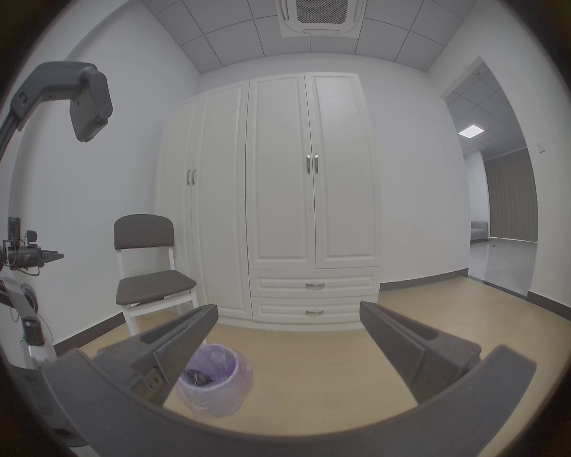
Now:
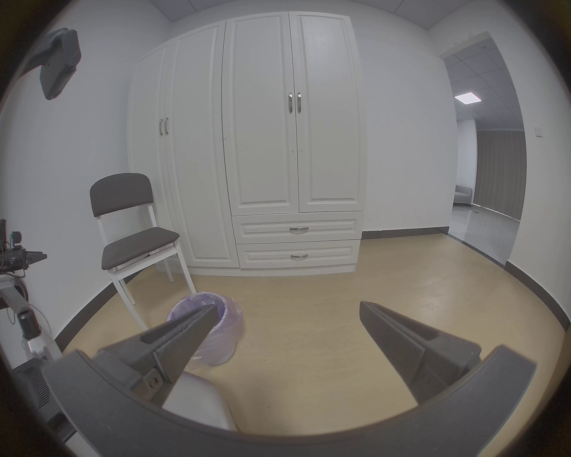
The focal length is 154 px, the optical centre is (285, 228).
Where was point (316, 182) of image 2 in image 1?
[333, 239]
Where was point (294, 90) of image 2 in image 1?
[311, 151]
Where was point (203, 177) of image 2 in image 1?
[224, 229]
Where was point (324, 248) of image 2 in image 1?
[341, 305]
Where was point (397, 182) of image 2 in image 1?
[412, 230]
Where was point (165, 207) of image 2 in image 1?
[185, 253]
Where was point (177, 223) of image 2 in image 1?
[195, 271]
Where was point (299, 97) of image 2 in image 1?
[316, 158]
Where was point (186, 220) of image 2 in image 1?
[204, 267]
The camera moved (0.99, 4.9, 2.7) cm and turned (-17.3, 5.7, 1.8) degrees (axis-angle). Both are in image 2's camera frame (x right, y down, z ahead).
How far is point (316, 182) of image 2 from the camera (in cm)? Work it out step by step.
In image 1: (333, 239)
Lens distortion: small
Corrected for the turn = (333, 239) rotated by (17.3, -5.7, -1.8) degrees = (317, 191)
Parallax in y = 191 - 182 = 9 px, too small to triangulate
Depth: about 81.6 cm
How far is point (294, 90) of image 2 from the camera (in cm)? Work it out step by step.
In image 1: (311, 151)
Lens distortion: too large to triangulate
Depth: about 64.3 cm
